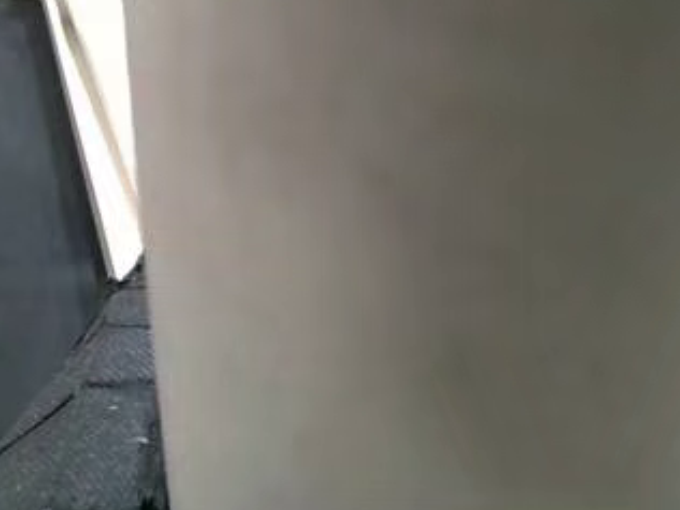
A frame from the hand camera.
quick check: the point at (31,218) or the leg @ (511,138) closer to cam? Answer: leg @ (511,138)
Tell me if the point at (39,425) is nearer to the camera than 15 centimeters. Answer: yes
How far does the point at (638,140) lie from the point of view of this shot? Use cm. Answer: 4.2
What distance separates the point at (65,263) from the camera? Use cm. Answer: 32.7
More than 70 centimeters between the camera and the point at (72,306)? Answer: no
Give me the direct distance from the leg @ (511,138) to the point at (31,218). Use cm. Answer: 33.2
